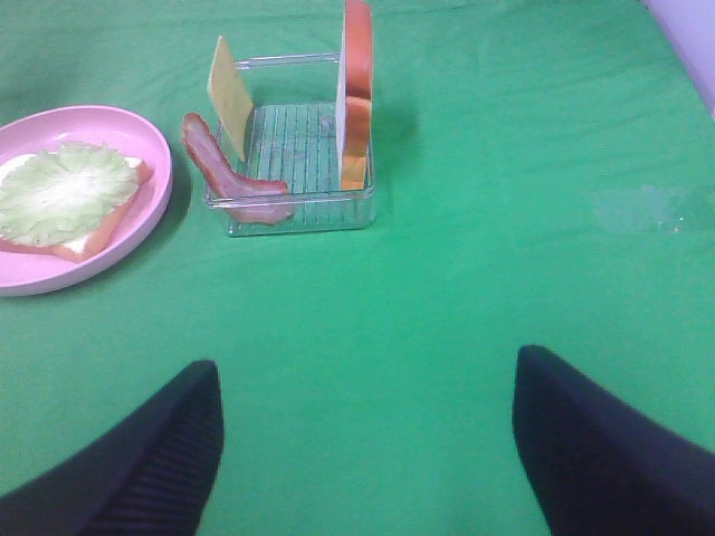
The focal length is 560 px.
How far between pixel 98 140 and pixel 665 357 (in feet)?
1.679

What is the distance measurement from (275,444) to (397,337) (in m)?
0.109

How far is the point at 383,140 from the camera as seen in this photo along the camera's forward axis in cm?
53.0

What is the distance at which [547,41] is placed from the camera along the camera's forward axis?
0.614 meters

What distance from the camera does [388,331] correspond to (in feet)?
1.313

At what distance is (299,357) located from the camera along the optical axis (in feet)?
1.284

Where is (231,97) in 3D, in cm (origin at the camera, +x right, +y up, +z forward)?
(-11.6, 13.8, 51.4)

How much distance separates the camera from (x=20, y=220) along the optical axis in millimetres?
456

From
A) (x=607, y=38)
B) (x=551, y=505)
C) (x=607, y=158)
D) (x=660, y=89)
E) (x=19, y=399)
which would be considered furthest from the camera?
(x=607, y=38)

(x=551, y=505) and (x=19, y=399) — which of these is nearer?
(x=551, y=505)

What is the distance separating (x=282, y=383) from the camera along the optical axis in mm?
380

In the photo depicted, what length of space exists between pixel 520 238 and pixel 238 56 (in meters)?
0.383

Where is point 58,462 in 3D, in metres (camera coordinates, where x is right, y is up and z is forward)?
(-0.188, -0.136, 0.356)

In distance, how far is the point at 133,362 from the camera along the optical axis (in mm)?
397

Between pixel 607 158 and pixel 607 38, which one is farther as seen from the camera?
pixel 607 38

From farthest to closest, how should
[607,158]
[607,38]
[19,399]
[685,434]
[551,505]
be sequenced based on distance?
[607,38] > [607,158] > [19,399] > [685,434] > [551,505]

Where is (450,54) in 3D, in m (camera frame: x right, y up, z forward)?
(0.101, 0.210, 0.610)

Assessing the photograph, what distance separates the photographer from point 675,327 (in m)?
0.390

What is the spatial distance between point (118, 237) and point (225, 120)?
13.4 centimetres

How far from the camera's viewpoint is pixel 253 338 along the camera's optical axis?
403mm

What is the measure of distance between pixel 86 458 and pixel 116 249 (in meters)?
0.381

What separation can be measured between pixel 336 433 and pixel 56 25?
2.058 ft

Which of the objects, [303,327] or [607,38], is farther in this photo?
[607,38]
